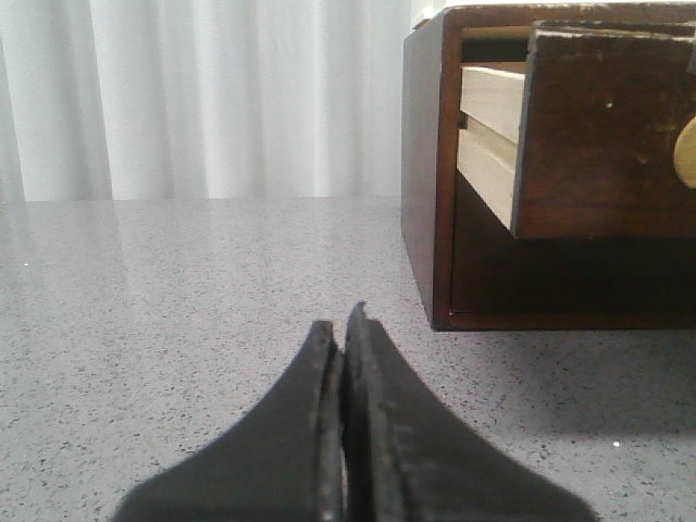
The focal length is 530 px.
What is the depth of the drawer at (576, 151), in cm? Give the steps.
Real span ≈ 7.8 cm
Endpoints: (576, 22), (576, 237)
Span in pixels = 237 − 22 = 215 px
Depth = focal length × real span ÷ span in pixels = 530 × 7.8 ÷ 215 = 19.2 cm
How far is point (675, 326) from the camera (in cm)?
36.7
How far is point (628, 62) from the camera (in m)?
0.188
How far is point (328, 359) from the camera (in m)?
0.105
